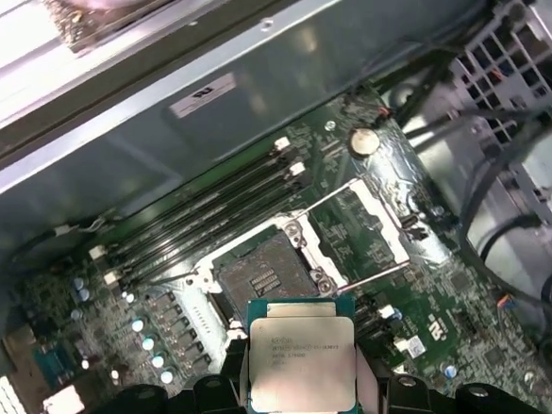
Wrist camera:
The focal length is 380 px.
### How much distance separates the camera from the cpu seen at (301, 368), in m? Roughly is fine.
Close to 0.15m.

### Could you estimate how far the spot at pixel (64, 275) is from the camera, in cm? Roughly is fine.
Depth: 27cm.

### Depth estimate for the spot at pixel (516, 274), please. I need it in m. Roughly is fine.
About 0.28m.

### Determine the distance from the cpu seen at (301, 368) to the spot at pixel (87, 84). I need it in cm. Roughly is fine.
Approximately 13cm.

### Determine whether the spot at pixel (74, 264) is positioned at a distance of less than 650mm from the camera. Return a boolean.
True

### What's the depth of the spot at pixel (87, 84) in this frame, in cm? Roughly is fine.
About 13cm from the camera.

